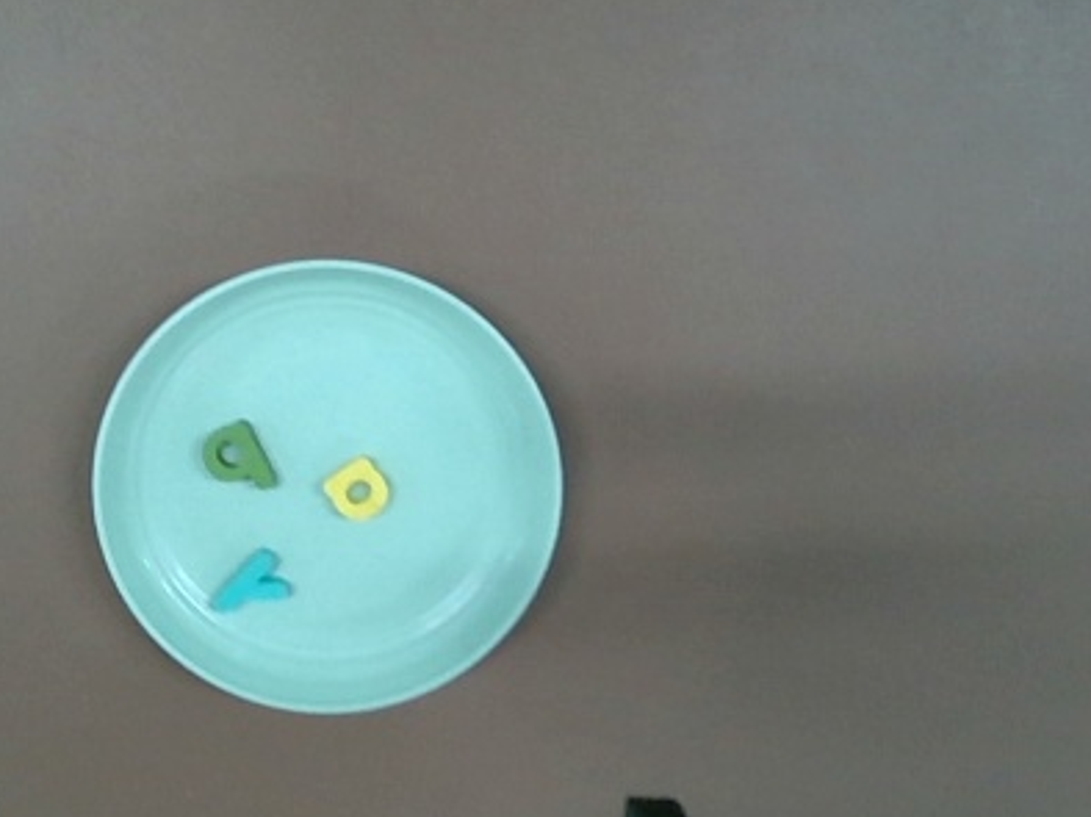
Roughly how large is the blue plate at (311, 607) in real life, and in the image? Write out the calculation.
Actual size ≈ 19.8 cm
Edges: (95, 486), (560, 486)
Size in pixels = 560 - 95 = 465 px
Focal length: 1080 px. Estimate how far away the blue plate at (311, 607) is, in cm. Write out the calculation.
Distance = focal length × actual size / size in pixels = 1080 × 19.8 / 465 = 46.0 cm
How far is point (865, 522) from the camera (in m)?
0.493
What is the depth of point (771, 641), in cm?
50.3
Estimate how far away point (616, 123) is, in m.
0.453
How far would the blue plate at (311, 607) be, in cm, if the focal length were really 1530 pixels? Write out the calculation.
Distance = focal length × actual size / size in pixels = 1530 × 19.8 / 465 = 65.1 cm
